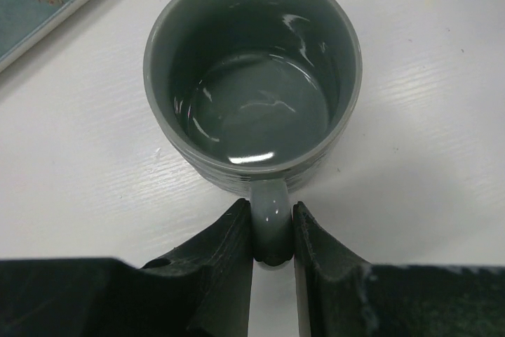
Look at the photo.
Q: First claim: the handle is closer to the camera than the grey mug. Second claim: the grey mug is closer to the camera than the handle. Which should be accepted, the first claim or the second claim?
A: The first claim
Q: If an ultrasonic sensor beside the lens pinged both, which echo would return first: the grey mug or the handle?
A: The handle
